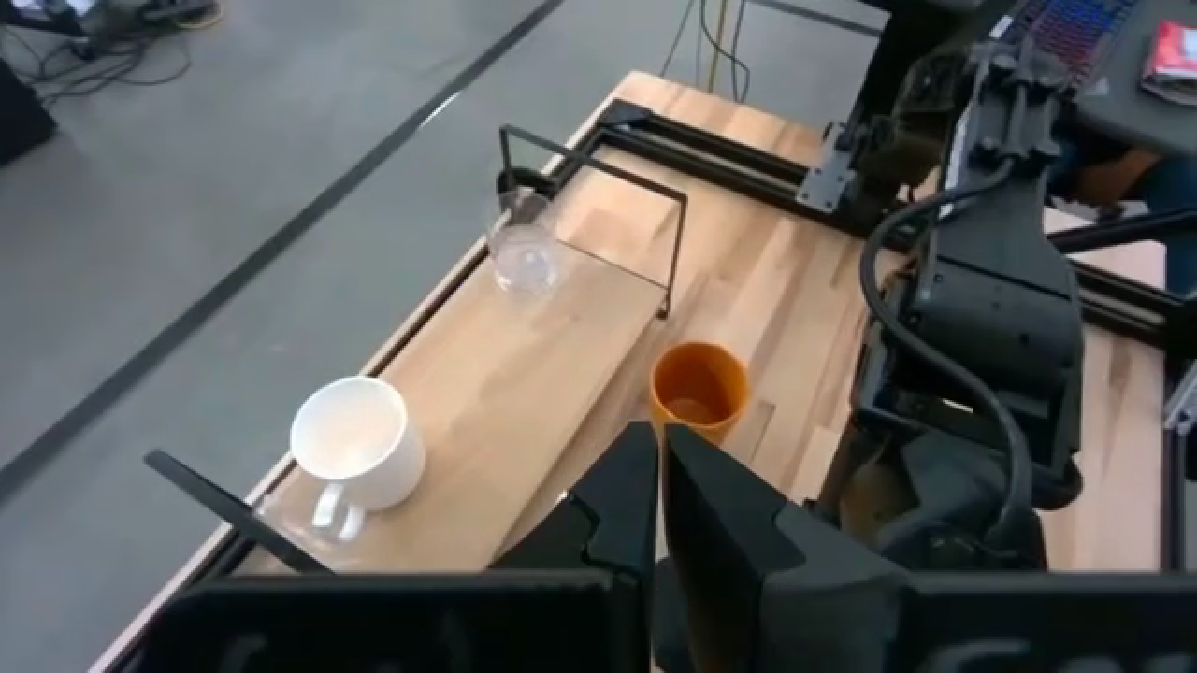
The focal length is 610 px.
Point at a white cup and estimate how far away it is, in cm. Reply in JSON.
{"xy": [356, 436], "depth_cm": 45.7}
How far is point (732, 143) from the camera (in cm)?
83.8
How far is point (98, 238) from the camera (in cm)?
188.9
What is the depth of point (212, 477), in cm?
143.4
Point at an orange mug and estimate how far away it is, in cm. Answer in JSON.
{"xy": [700, 391], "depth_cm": 60.2}
